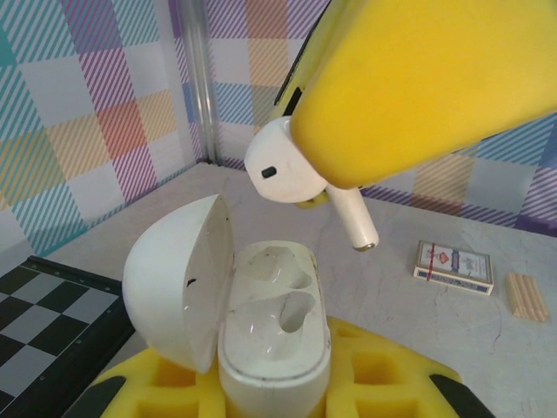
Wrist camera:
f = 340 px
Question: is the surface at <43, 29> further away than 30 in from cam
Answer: no

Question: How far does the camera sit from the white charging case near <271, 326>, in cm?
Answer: approximately 6.1 cm

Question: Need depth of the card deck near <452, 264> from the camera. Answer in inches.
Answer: approximately 17.0 in

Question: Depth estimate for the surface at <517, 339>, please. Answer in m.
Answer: approximately 0.356 m

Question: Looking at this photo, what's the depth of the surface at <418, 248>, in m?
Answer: approximately 0.463 m

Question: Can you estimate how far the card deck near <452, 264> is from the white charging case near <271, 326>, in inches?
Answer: approximately 17.2 in

